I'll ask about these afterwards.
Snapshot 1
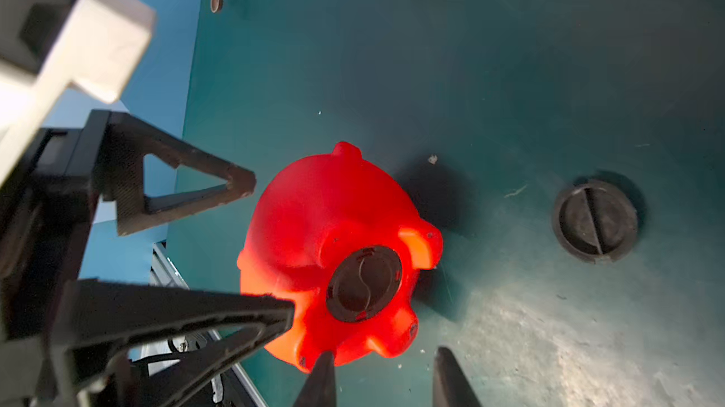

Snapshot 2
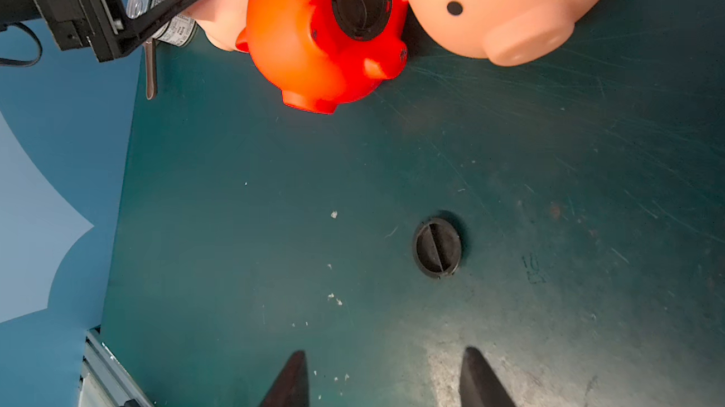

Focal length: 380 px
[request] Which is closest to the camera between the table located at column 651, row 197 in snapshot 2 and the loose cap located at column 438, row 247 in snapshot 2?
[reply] table
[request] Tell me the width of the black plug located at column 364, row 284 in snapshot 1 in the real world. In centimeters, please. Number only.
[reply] 4.3
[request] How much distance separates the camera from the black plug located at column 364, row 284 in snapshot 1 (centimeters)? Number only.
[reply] 19.0
